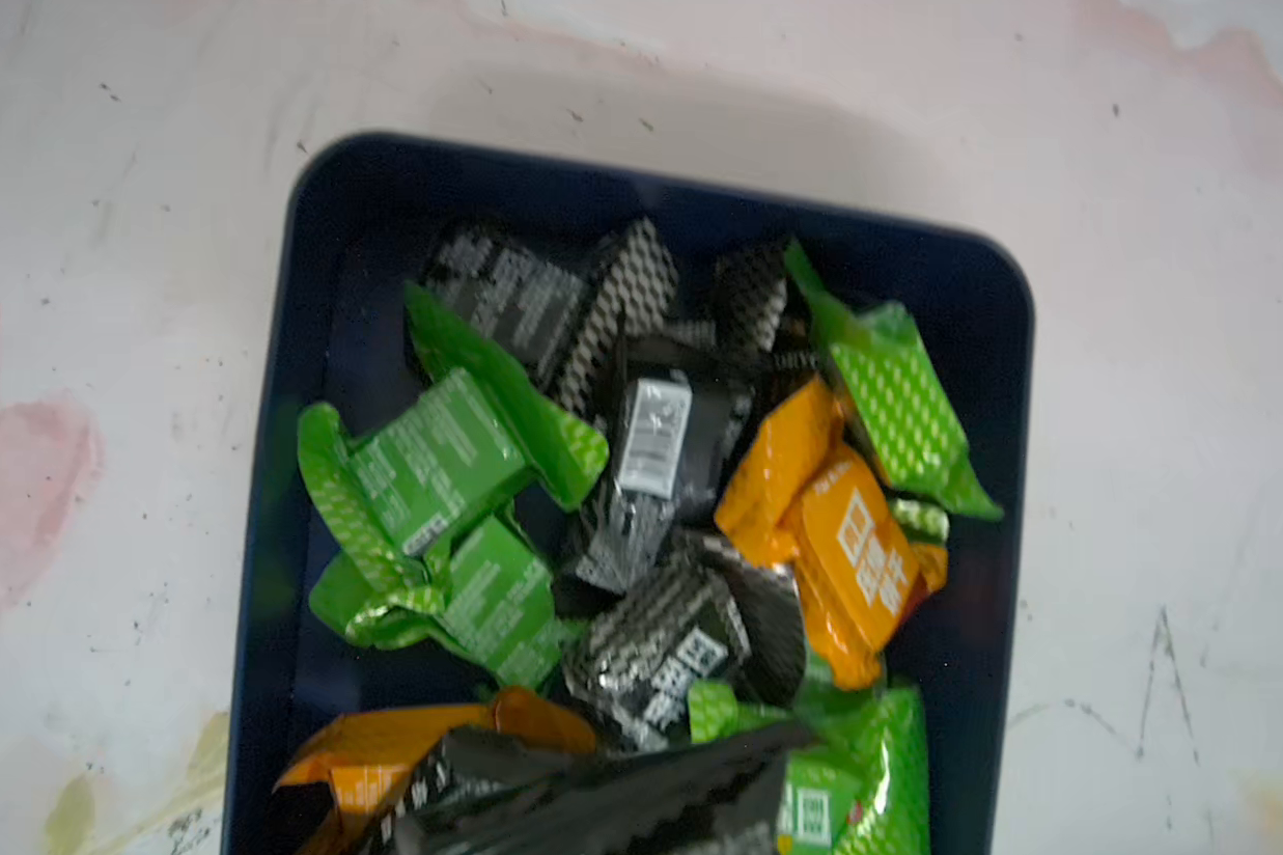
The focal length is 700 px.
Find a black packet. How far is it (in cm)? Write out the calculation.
Position in the image: (668, 638)
Endpoints: (597, 728), (727, 585)
Size in the image = √((727 - 597)² + (728 - 585)²) = 193 px
Physical size ≈ 4.9 cm
Distance from the camera = focal length × physical size / size in the image = 700 × 4.9 / 193 = 17.8 cm
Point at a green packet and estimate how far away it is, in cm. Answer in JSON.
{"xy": [902, 413], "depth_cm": 17.9}
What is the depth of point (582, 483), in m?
0.18
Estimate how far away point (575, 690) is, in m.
0.18
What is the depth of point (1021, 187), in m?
0.24
